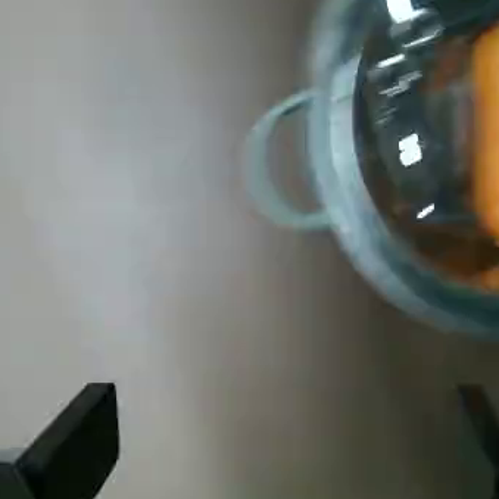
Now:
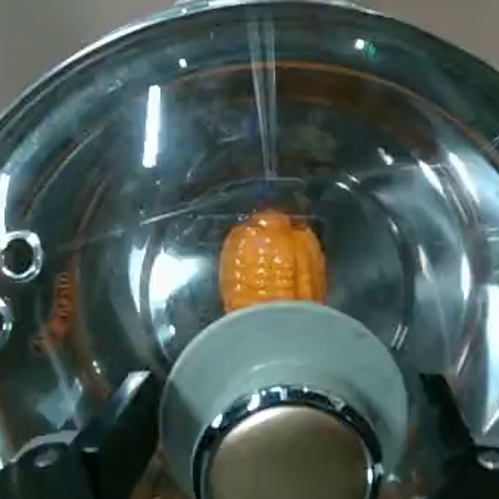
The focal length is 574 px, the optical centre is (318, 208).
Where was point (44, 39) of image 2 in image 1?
out of view
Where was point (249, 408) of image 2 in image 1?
out of view
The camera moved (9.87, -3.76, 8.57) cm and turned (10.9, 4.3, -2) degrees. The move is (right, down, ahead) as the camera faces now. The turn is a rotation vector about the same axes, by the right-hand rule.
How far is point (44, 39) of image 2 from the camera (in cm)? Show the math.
Match in image 1: out of view, so can't triangulate
Depth: about 29.5 cm
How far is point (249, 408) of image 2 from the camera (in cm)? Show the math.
Match in image 1: out of view, so can't triangulate
Depth: about 12.2 cm
